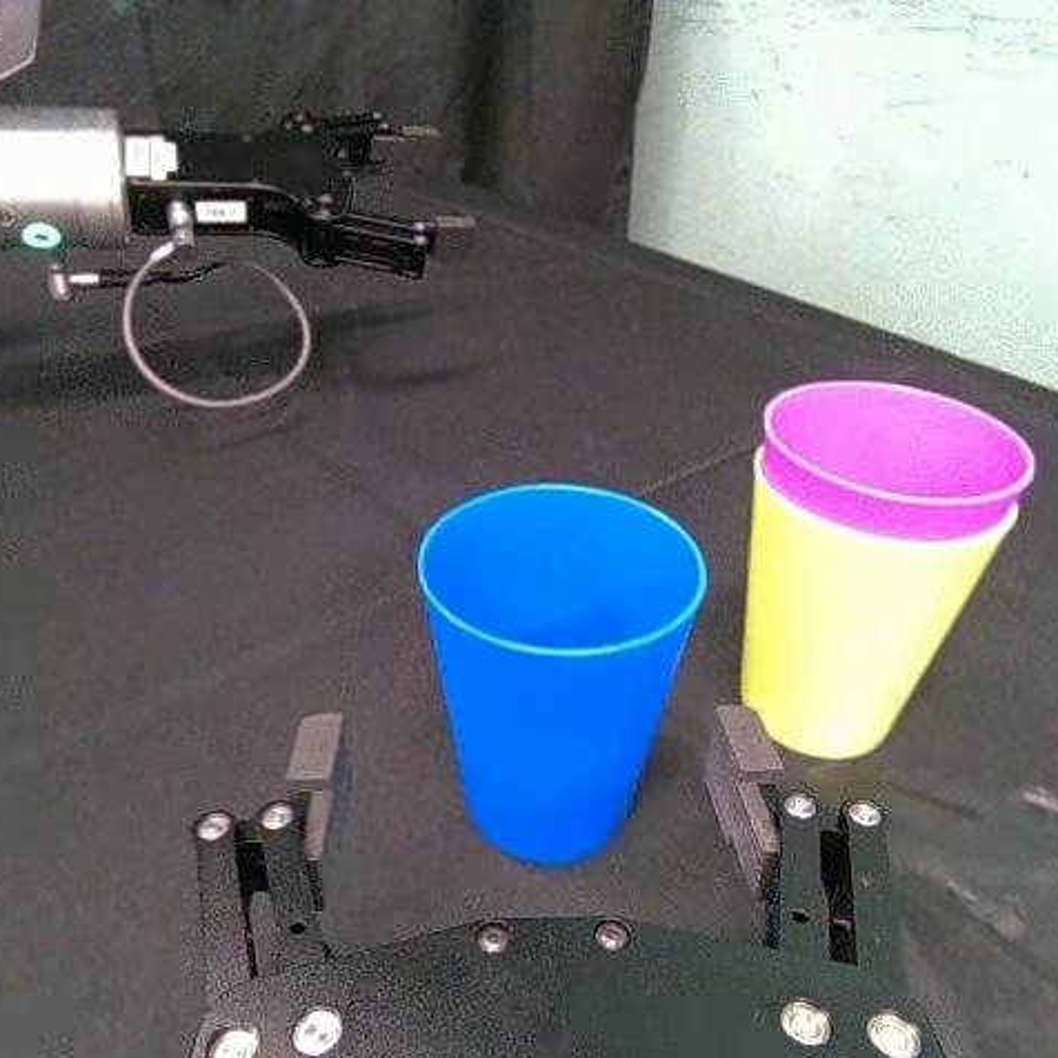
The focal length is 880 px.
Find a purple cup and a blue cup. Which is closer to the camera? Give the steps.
Purple cup: pixel (896, 454), depth ≈ 24.4 cm
Blue cup: pixel (559, 670), depth ≈ 17.0 cm
Depths: 17.0 < 24.4
Closer to the camera: blue cup
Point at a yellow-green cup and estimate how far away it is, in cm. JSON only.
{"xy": [854, 621], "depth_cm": 21.3}
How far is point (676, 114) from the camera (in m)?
0.942
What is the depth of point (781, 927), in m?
0.140
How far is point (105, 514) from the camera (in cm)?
35.9
